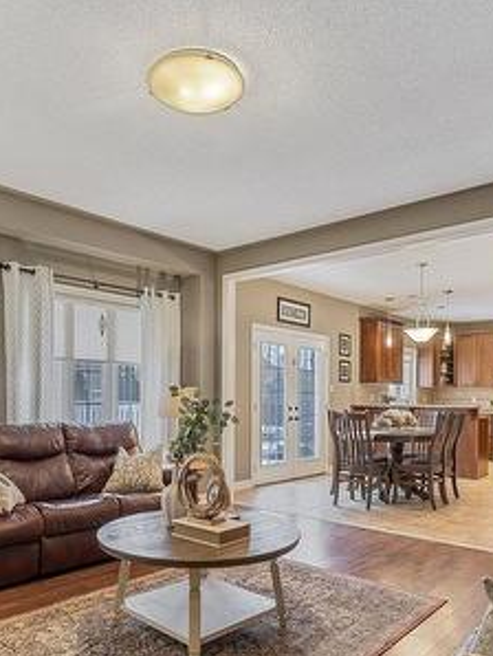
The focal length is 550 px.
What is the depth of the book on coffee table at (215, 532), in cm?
246.9
